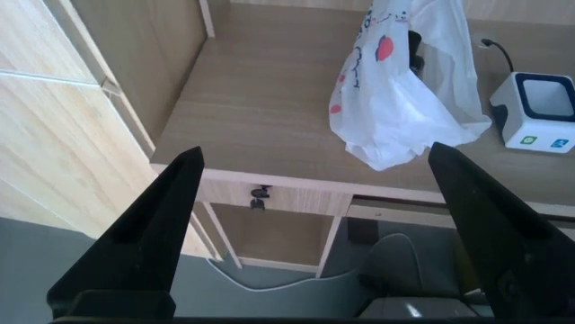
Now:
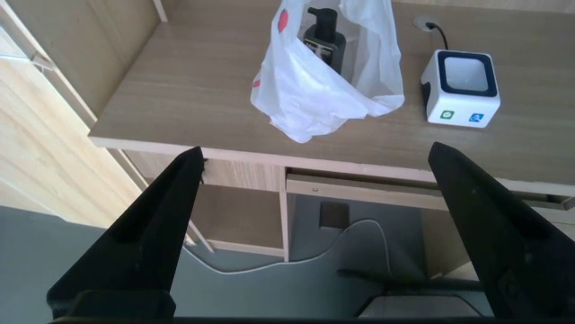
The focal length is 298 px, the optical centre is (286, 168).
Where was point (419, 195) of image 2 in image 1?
hidden
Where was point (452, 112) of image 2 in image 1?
[534, 138]
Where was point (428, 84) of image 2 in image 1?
[502, 106]
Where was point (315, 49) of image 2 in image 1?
hidden
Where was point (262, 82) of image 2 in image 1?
[345, 109]
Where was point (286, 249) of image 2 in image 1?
[321, 266]
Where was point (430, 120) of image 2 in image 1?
[509, 145]
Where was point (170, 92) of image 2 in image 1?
[230, 114]
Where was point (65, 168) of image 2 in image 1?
[104, 189]
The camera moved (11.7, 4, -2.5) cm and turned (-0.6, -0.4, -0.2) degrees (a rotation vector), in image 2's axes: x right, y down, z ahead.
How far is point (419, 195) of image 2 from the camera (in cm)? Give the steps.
Same point in image 1: hidden, so can't triangulate
Depth ≈ 54.3 cm
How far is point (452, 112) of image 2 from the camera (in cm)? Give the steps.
Same point in image 1: (534, 138)
Lens distortion: small
With the camera's turn undone = (534, 138) rotated by (0.6, 0.4, 0.2) degrees = (538, 136)
Parallax in x = 538 − 452 = 86 px
Pixels from centre = 538 − 286 = 252 px
Depth = (focal length × move right − pixels from centre × move ahead) ÷ parallax = (298 × 11.7 − 252 × (-2.5)) ÷ 86 = (3486.6 − (-630)) ÷ 86 = 4116.6 ÷ 86 = 47.9 cm
